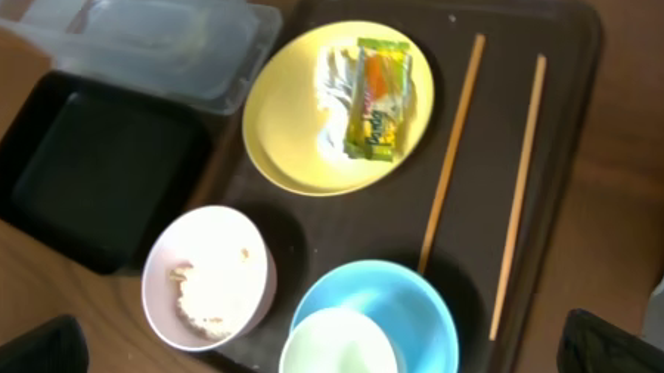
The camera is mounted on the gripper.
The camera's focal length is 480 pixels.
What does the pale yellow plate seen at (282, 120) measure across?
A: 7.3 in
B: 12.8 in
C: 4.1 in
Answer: A
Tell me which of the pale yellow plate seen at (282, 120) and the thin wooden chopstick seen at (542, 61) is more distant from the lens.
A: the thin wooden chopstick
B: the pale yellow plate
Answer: B
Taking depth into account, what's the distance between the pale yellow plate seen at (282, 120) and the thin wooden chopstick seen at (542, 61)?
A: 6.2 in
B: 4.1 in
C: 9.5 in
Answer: C
